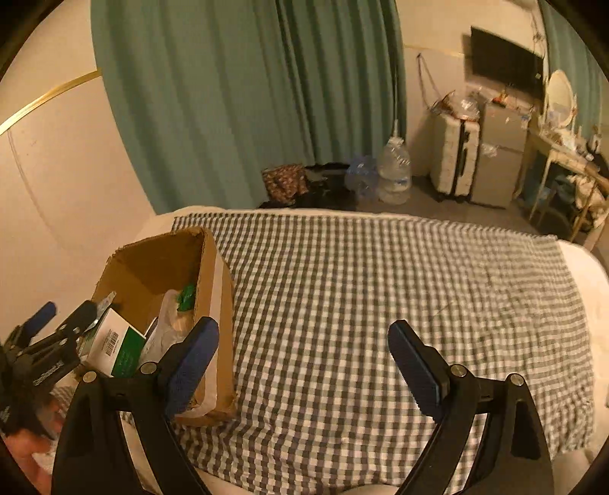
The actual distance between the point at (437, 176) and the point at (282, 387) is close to 171.6 cm.
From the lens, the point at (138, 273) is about 39.3 cm away.
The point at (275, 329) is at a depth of 36.6 cm.
